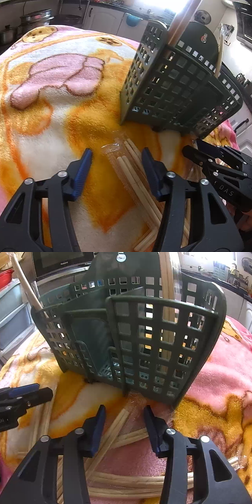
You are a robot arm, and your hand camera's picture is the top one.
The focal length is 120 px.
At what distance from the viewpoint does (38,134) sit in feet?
0.33

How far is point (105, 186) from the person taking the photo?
10.2 centimetres

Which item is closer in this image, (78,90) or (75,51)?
(78,90)

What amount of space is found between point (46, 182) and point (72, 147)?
5.0 centimetres

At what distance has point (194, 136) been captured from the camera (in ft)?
0.64

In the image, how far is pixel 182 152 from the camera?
0.16 metres

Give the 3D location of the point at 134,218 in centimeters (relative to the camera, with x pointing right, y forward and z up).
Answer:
(1.0, 9.3, -9.2)

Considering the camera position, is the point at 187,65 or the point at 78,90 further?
the point at 78,90

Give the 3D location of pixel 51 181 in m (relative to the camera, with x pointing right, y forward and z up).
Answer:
(-0.049, 0.063, -0.038)

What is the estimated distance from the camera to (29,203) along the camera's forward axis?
0.04 m

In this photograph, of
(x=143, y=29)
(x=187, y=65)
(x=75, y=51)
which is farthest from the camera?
(x=143, y=29)

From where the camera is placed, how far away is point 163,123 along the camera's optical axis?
6.25 inches

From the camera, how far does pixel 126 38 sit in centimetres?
40.6

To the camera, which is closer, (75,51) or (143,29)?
(75,51)

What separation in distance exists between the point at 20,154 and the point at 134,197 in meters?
0.12

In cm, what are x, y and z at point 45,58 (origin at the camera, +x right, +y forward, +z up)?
(-15.5, 16.8, 13.4)

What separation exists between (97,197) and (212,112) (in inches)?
7.18

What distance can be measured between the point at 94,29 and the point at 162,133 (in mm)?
1489

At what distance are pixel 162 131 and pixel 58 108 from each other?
14.4cm

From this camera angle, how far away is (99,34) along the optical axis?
1.117 ft

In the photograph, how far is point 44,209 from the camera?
6.7 centimetres

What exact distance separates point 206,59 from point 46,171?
0.852ft

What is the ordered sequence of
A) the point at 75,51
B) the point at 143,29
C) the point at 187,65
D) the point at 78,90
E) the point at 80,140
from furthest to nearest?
the point at 143,29 → the point at 75,51 → the point at 78,90 → the point at 80,140 → the point at 187,65
